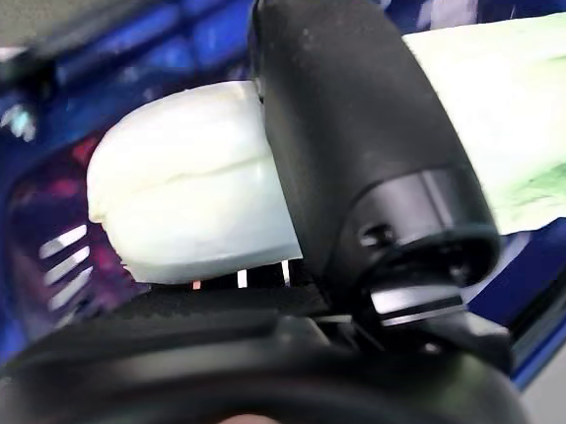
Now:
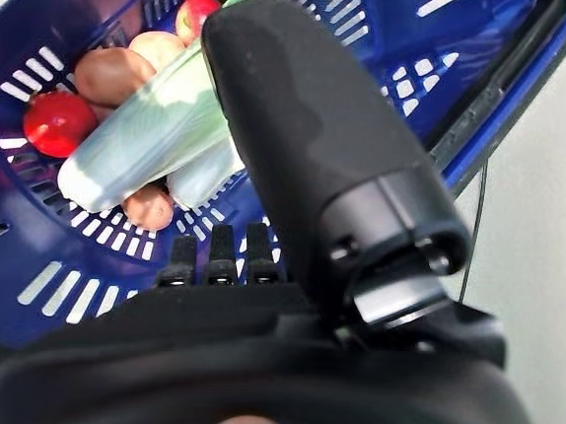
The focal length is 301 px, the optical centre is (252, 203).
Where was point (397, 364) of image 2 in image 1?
on the gripper
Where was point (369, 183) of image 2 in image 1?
moved
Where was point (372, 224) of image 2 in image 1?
moved
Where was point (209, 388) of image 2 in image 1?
on the gripper
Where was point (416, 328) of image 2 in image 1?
on the gripper
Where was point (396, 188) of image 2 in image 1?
moved
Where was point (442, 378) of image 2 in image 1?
on the gripper
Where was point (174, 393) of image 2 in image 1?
on the gripper
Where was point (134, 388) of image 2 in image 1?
on the gripper
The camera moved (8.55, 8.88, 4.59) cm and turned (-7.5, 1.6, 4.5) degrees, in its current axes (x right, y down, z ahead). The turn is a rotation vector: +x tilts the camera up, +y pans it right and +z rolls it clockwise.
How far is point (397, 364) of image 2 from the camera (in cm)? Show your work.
In image 1: it moves with the camera, so can't triangulate
Estimated depth ≈ 4.9 cm
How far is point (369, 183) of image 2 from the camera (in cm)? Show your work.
In image 1: it moved, so can't triangulate
Estimated depth ≈ 5.7 cm
